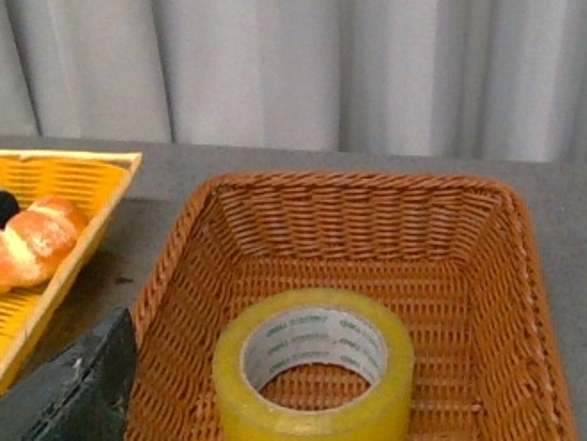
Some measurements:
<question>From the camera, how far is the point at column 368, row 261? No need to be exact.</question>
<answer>About 55 centimeters.</answer>
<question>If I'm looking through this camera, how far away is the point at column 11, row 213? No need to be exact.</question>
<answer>About 59 centimeters.</answer>
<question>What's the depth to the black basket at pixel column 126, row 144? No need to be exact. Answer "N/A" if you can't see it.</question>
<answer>N/A</answer>
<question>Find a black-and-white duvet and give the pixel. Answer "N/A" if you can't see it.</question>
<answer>N/A</answer>
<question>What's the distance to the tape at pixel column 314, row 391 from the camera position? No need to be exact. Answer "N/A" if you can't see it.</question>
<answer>About 45 centimeters.</answer>
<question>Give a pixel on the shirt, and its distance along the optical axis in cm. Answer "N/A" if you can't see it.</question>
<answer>N/A</answer>
